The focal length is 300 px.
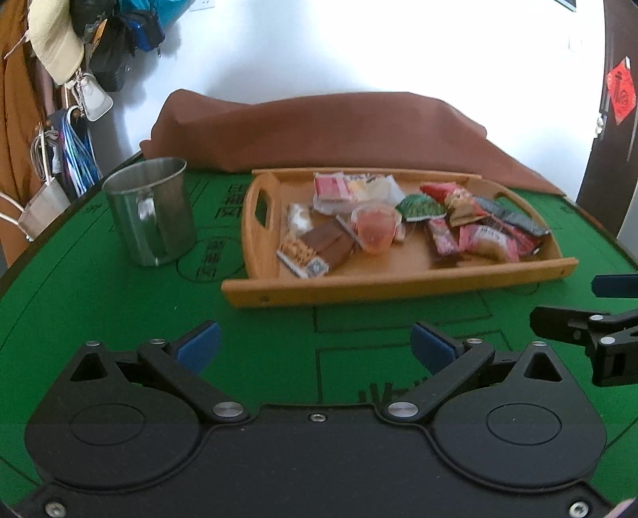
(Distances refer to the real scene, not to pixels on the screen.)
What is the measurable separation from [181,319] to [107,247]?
0.179 m

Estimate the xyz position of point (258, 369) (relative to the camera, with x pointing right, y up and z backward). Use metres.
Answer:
(-0.040, -0.081, -0.191)

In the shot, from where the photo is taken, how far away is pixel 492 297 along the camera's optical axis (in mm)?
249

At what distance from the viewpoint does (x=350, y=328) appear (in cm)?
22.3

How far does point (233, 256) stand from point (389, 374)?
0.189 metres

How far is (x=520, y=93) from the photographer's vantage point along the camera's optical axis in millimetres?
820

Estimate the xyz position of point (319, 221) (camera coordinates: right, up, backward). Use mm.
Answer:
(2, 32, -315)

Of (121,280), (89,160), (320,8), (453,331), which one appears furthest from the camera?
(320,8)

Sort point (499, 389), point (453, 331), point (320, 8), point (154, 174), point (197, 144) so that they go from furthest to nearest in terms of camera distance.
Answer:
point (320, 8) > point (197, 144) > point (154, 174) > point (453, 331) > point (499, 389)

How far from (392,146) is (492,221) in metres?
0.251

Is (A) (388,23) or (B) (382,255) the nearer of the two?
(B) (382,255)

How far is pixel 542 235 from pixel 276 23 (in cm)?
90.4

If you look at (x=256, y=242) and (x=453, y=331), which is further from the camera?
(x=256, y=242)

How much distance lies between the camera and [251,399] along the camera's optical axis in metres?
0.171

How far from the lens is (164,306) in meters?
0.233

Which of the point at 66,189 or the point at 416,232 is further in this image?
the point at 66,189

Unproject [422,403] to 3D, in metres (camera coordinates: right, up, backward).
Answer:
(0.025, -0.036, -0.061)

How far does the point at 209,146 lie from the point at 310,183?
192mm

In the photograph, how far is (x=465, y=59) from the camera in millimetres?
772

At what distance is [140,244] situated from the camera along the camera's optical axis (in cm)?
25.2

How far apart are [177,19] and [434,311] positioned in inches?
42.03

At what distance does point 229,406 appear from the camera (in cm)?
6.1

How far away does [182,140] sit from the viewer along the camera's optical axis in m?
0.449
